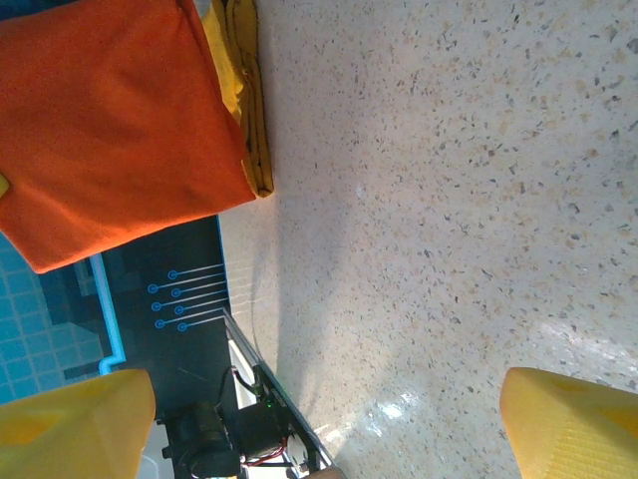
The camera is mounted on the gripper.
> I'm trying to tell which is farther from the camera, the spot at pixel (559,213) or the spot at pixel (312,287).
spot at pixel (312,287)
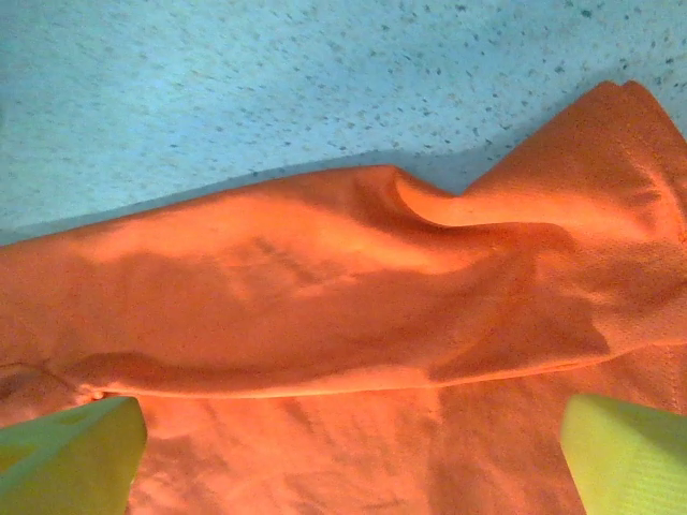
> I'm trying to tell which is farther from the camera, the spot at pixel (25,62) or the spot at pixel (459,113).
spot at pixel (25,62)
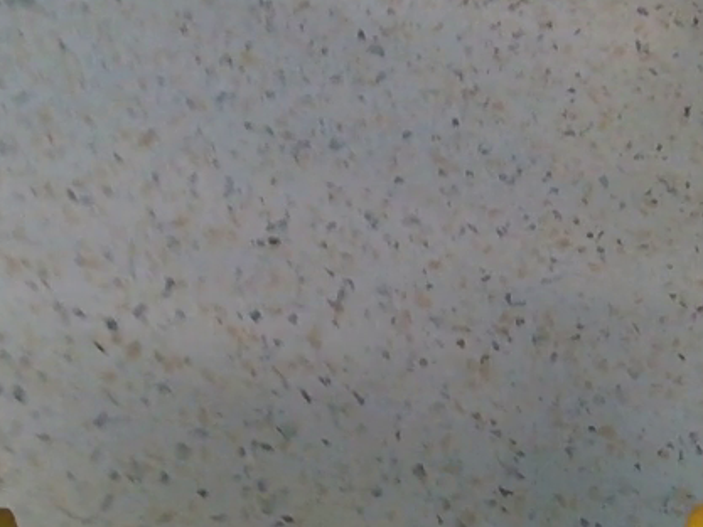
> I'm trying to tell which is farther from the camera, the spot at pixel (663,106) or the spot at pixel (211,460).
spot at pixel (663,106)
